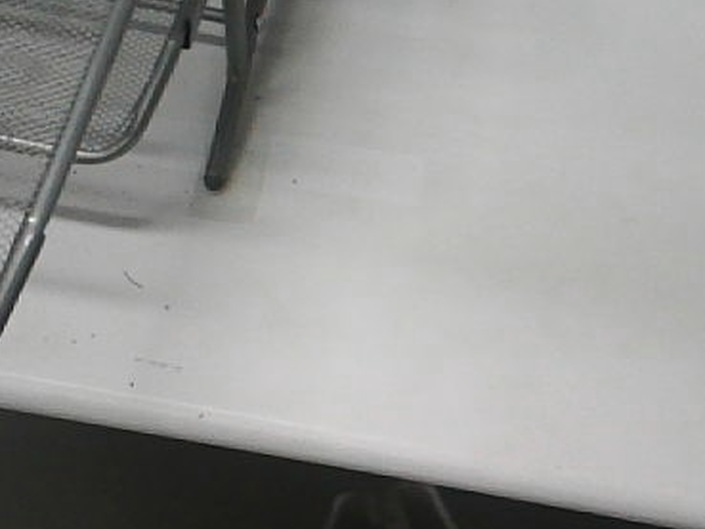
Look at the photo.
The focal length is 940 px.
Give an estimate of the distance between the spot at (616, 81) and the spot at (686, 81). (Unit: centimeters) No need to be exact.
About 4 centimeters, straight-line.
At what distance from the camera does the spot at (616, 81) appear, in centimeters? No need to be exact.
Maybe 48 centimeters.
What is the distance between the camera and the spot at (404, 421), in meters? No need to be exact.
The spot at (404, 421) sits about 0.38 meters away.
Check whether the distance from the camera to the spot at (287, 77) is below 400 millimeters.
no
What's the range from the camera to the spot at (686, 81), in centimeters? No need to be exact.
Around 48 centimeters.
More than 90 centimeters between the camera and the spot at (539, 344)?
no
